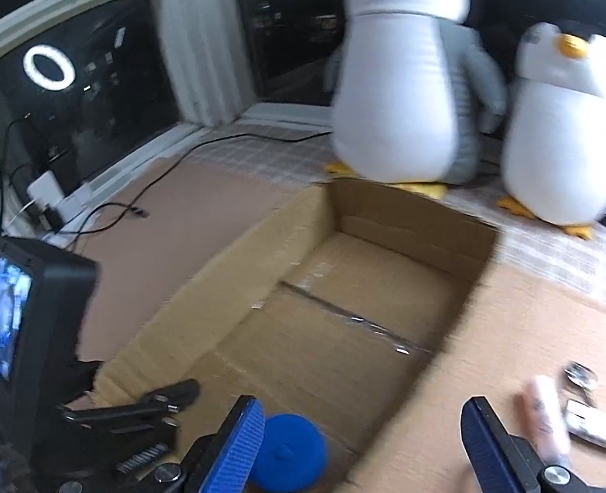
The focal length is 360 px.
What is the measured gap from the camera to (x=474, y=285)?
0.862ft

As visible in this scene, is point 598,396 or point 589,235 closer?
point 598,396

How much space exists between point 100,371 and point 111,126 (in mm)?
538

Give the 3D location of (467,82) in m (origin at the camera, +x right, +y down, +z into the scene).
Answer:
(0.156, -0.174, 0.314)

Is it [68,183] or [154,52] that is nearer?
[68,183]

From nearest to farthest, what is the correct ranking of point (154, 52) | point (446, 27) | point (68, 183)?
point (446, 27), point (68, 183), point (154, 52)

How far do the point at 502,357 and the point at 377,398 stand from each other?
0.10 metres

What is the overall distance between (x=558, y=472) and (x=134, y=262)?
1.414 ft

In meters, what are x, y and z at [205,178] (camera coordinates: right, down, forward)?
(-0.144, -0.103, 0.516)

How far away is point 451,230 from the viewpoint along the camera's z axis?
258 millimetres

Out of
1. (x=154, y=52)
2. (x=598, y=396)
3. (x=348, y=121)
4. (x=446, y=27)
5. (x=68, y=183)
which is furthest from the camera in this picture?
(x=154, y=52)

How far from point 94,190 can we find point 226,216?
1.060 ft

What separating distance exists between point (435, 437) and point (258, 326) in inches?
6.20

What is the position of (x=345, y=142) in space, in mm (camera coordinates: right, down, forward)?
(45, -121, 406)

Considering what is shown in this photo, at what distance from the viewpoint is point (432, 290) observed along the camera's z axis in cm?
26.8

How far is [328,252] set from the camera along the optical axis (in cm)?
32.5

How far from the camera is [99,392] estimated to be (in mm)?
195

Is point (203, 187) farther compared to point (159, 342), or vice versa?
point (203, 187)

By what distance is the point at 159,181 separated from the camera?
0.55 meters

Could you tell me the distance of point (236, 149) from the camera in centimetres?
57.9

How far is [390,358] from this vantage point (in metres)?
0.23

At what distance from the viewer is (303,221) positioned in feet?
1.04

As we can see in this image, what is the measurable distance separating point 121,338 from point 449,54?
412 millimetres
